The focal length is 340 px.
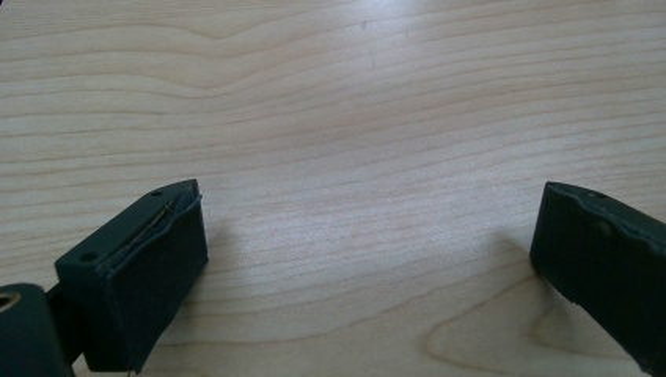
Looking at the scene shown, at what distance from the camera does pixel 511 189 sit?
4.23 inches

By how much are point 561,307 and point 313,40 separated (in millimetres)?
121

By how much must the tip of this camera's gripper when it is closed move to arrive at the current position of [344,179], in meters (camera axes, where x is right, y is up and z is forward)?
(-0.006, 0.005, -0.002)

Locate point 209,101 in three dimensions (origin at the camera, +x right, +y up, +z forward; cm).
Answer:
(-4.4, 3.1, 12.2)

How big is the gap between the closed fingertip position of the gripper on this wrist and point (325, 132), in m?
0.025

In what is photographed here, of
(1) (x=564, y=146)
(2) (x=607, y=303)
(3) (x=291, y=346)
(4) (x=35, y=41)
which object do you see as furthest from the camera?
(4) (x=35, y=41)

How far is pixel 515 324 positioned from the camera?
91 millimetres

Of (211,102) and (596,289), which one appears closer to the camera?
(596,289)

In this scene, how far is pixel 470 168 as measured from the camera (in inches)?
4.34

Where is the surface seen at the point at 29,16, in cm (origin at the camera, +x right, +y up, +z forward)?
(-12.6, 7.1, 14.0)

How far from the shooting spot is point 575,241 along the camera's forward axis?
2.88 inches

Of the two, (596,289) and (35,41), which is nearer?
(596,289)

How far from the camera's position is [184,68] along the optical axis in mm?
128

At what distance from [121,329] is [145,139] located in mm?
77

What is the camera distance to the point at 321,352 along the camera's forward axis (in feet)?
0.291

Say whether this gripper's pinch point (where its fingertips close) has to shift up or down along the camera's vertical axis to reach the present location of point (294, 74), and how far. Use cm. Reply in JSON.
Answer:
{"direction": "up", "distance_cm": 4.4}

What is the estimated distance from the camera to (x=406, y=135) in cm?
11.5

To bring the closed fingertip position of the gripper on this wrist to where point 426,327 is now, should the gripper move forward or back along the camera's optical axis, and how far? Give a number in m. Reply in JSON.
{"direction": "back", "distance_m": 0.021}

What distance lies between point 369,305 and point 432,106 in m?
0.071

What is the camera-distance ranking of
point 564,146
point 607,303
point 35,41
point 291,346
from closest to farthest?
point 607,303 → point 291,346 → point 564,146 → point 35,41

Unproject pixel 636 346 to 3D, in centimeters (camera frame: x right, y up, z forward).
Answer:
(5.6, -2.9, 6.2)

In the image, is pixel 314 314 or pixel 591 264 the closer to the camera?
pixel 591 264

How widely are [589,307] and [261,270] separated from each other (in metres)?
0.079

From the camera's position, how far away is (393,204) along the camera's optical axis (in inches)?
4.16

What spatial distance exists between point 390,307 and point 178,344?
0.058 meters

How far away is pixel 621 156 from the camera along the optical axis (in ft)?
0.367

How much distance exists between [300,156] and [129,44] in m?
0.086
